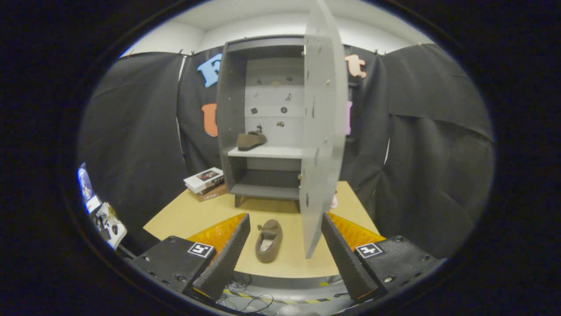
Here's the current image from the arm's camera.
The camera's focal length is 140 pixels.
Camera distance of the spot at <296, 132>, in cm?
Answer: 36.2 cm
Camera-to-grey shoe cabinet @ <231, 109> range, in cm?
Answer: 29.0 cm
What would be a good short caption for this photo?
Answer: Robot grippers facing an open shoe cabinet
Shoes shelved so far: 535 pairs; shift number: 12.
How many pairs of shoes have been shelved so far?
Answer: So far, 535 pairs have been shelved.
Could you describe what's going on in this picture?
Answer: A fisheye view looks over a light-coloured table, with two gripper arms reaching in from the bottom. On the table stands a grey cabinet with its door swung open, and brown shoes are on its shelf and in front of it. Dark curtains with colourful letters hang behind.
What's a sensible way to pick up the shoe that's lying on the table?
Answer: Grip it gently by its sides so the shoe keeps its shape.
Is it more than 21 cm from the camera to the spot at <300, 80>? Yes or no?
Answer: yes
